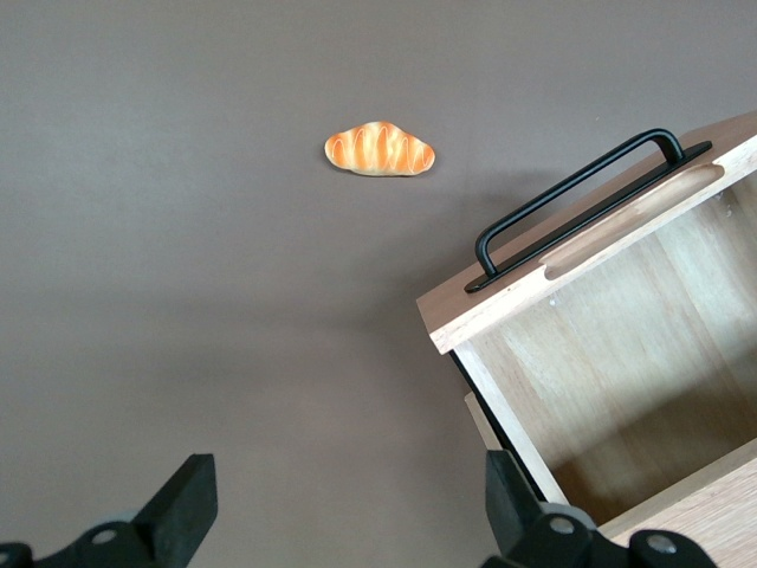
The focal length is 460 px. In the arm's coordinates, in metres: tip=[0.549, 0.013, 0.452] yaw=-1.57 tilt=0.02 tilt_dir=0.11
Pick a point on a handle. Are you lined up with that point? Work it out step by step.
Handle: at (677, 156)
Spot straight below the gripper: (371, 279)
Offset right in the image ≈ 0.228 m
Offset up in the image ≈ 0.121 m
Image right, in the arm's axes = (cos(yaw), sin(yaw)) = (cos(-1.57), sin(-1.57)) = (0.001, -1.000)
Image up, in the arm's axes = (-sin(yaw), cos(yaw)) = (1.000, 0.001)
Move = offset right · image right + offset up · image up = 0.228 · (0.001, -1.000) + 0.121 · (1.000, 0.001) = (0.121, -0.228) m
New position = tip + move = (0.549, 0.013) + (0.121, -0.228) = (0.670, -0.215) m
Length of the move = √(0.121² + (-0.228)²) = 0.258 m
Lined up (within 0.02 m)? 0.258 ≥ 0.02, so no
